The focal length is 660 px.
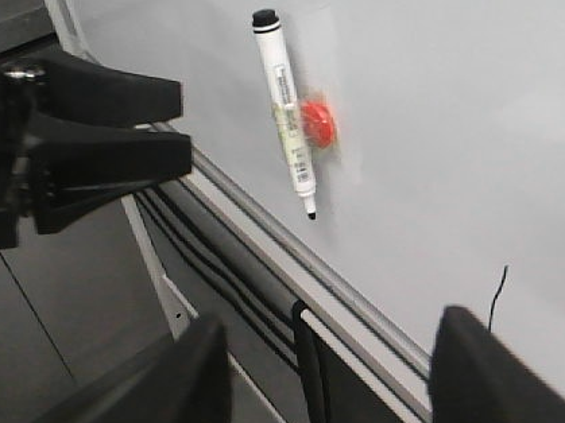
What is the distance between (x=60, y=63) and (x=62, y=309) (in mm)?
912

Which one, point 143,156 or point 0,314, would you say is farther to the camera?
point 0,314

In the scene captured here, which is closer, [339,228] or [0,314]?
[339,228]

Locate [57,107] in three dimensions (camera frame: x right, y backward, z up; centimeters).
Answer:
(-11.5, -34.8, 5.4)

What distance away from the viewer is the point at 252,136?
48.2 cm

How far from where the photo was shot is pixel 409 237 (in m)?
0.370

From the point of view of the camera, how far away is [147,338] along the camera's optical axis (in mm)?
1352

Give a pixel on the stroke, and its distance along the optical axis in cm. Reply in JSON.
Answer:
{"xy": [498, 293], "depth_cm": 31.9}

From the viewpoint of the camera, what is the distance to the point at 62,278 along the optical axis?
1.139 metres

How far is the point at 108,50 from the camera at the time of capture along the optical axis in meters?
0.685

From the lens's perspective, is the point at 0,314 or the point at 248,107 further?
the point at 0,314

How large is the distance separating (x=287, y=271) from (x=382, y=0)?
0.306 m

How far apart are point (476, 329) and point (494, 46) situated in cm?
17.5

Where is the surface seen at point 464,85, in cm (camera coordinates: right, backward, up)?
(7.6, -27.1, 5.3)

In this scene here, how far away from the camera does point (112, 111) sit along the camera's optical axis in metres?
0.353

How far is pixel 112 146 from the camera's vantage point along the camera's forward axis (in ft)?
0.974

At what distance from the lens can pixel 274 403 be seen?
0.842 m

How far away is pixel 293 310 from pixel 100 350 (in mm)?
797
